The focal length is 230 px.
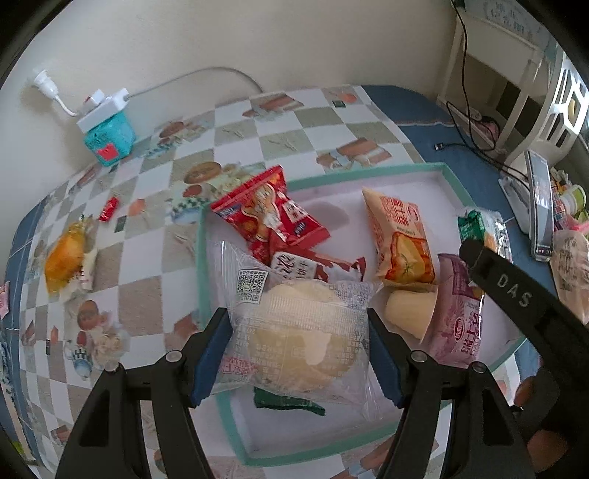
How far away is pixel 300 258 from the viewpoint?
16.2cm

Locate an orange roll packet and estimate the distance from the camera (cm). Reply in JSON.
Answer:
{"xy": [401, 240], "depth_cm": 16.8}

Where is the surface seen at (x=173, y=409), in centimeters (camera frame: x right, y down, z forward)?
(-3.5, 4.5, 4.7)

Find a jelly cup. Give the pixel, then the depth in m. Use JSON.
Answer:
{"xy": [411, 310], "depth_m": 0.150}

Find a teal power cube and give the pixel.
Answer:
[109, 140]

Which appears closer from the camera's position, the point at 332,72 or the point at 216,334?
the point at 216,334

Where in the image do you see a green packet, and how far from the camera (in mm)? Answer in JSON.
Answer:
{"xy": [287, 404], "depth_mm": 132}

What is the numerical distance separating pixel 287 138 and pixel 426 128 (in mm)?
255

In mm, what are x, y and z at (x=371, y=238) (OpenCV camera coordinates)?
(77, -15, 214)

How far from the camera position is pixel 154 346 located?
176 millimetres

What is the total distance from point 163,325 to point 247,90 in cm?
42.8

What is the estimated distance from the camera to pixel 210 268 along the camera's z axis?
0.200 m

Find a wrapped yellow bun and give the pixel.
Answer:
(66, 258)

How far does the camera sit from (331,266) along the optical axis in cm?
15.9

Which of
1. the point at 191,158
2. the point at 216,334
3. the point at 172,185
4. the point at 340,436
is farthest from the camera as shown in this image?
the point at 191,158

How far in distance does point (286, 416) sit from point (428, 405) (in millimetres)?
140

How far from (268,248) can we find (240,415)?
14.2 cm

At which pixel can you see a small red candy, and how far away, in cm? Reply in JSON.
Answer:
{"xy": [109, 208], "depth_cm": 24.1}

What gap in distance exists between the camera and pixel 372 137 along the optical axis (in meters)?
0.286

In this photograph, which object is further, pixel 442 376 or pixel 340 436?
pixel 340 436

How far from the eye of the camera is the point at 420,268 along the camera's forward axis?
16.1 centimetres

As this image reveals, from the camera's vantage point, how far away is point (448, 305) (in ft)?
0.493

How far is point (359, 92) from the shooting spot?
343 mm
